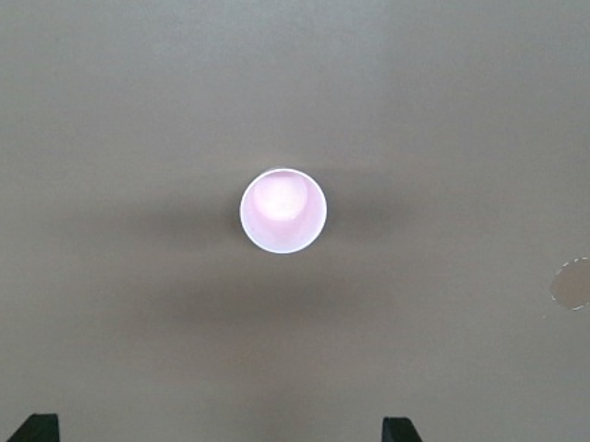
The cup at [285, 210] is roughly 9 centimeters across.
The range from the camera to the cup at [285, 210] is 56 centimeters.
